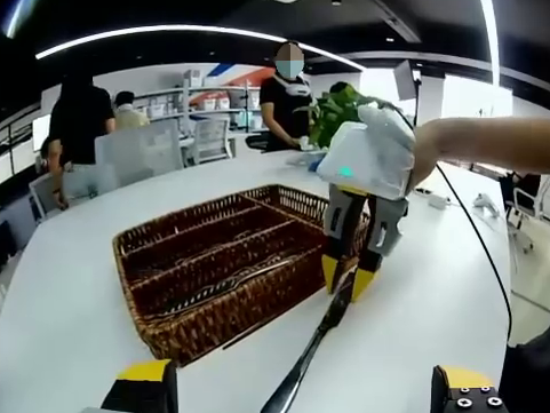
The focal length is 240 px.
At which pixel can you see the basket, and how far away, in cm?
(174, 336), 16.8 cm

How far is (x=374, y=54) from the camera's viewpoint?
3761 millimetres

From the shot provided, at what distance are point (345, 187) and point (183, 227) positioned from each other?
12.68 inches

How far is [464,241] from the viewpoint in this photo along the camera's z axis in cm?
38.1

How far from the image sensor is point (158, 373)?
0.076 m

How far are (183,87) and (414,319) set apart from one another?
16.293 feet

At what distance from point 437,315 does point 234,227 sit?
1.071ft

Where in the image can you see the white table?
(77,331)

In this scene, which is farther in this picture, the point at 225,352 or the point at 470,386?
the point at 225,352

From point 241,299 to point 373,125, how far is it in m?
0.188

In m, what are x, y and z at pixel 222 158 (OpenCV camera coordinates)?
(-0.634, -0.585, 2.824)

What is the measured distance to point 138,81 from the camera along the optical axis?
11.916 ft

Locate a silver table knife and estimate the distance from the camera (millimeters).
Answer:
[305,359], 186 millimeters

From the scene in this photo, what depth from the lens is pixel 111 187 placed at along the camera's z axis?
958 millimetres

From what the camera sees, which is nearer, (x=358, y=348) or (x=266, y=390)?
(x=266, y=390)

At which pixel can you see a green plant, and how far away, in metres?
(337,111), 0.694 metres

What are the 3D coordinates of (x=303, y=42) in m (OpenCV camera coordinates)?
(0.428, -3.313, 4.007)

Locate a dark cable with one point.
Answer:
(475, 228)

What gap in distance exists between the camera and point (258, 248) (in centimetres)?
32.6

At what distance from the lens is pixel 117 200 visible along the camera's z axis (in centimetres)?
69.8

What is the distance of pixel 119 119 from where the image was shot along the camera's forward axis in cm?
169.3

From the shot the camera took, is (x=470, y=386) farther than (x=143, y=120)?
No
